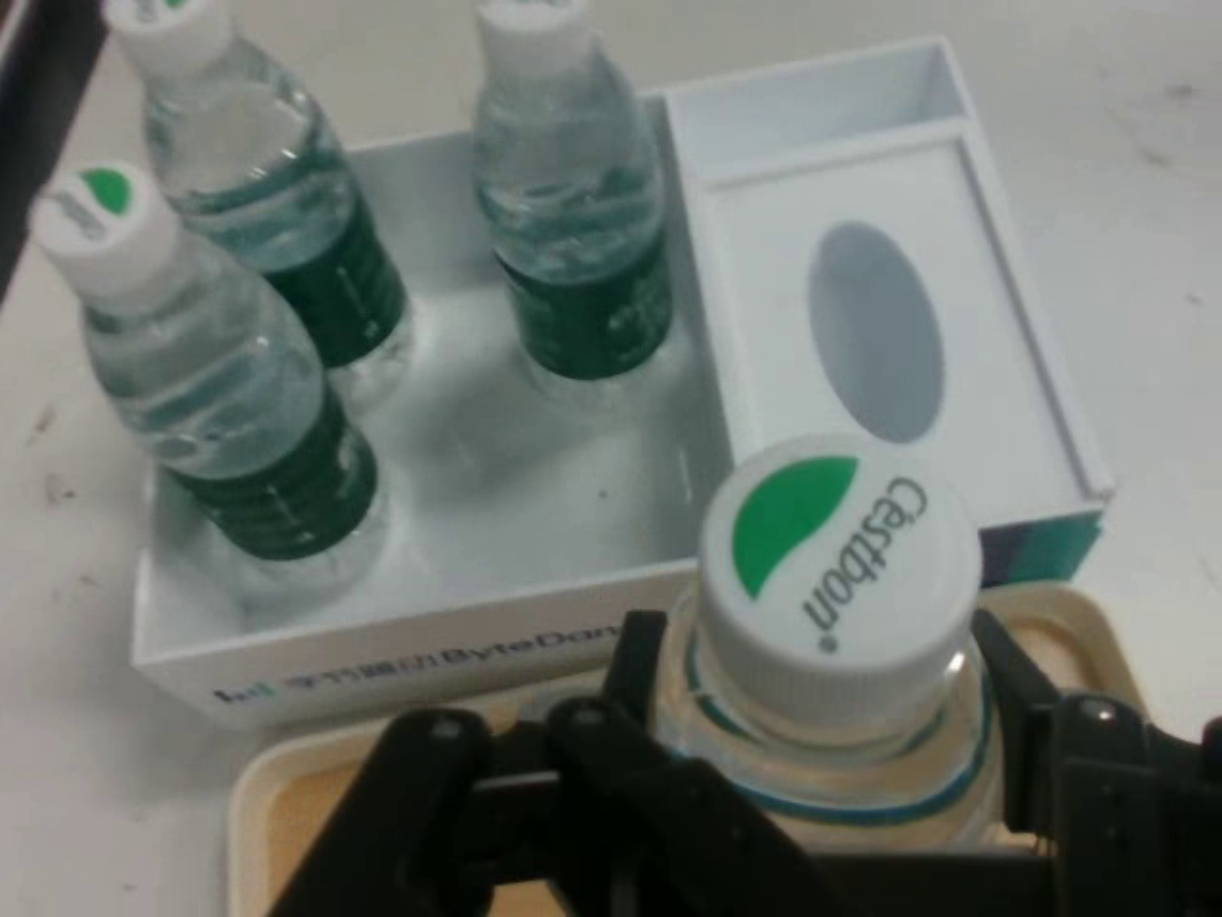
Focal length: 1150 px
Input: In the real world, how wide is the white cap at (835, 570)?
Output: About 3.2 centimetres.
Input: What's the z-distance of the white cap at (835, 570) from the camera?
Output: 13.6 centimetres from the camera.
